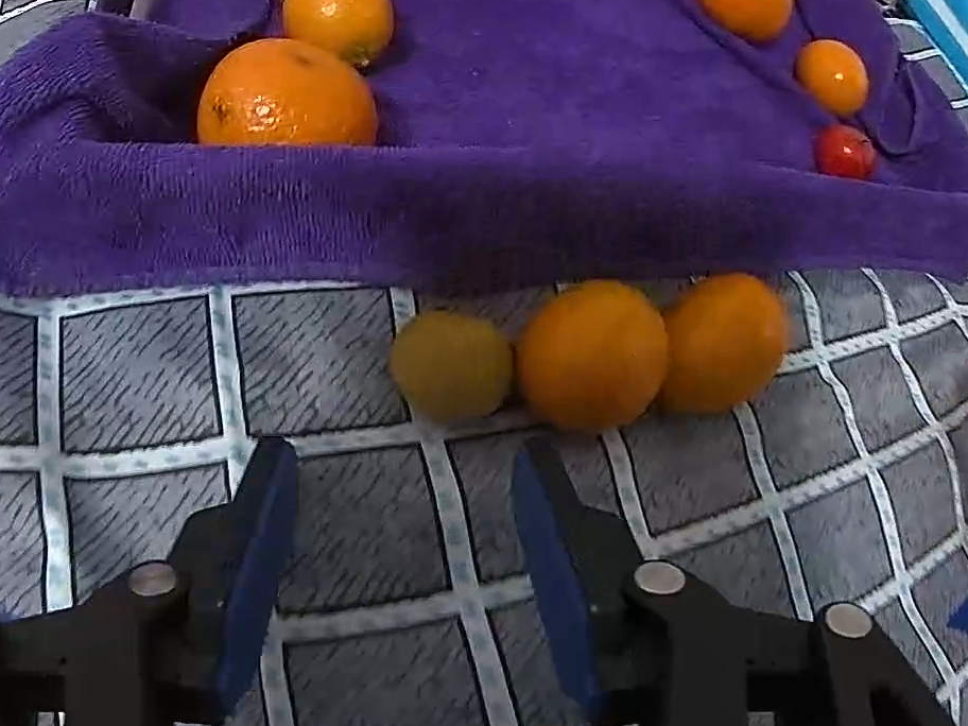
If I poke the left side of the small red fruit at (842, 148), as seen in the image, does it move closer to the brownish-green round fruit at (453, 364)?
no
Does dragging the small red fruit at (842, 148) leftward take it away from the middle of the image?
no
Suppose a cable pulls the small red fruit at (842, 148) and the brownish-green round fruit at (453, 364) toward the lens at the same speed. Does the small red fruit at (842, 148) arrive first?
no
